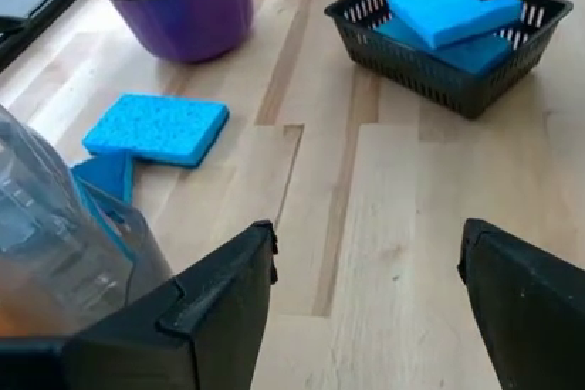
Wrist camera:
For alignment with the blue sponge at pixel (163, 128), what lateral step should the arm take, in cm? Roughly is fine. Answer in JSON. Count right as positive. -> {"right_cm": -14}
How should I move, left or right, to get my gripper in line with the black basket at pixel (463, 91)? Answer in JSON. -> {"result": "right"}
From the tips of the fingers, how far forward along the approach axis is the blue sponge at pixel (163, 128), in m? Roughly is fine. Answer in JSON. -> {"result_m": 0.25}
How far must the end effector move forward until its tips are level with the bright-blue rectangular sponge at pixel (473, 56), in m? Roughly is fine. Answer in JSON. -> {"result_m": 0.24}
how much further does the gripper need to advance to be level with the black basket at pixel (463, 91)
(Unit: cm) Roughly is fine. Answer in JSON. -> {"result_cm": 22}
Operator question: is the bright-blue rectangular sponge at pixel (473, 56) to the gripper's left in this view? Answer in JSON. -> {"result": false}
